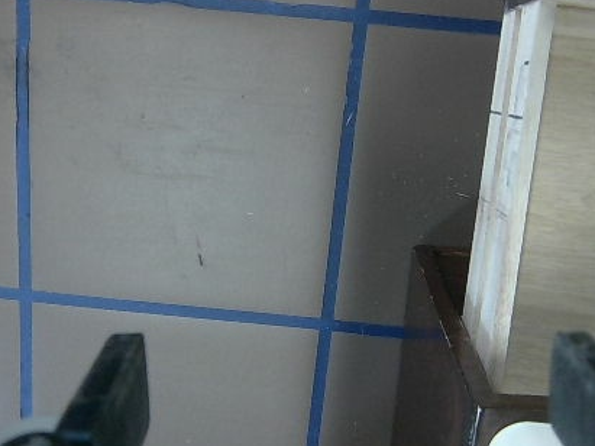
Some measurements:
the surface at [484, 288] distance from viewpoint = 14.4 inches
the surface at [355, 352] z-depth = 21.3 inches
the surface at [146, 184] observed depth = 19.9 inches
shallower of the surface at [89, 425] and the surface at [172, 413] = the surface at [89, 425]
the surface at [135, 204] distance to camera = 20.1 inches
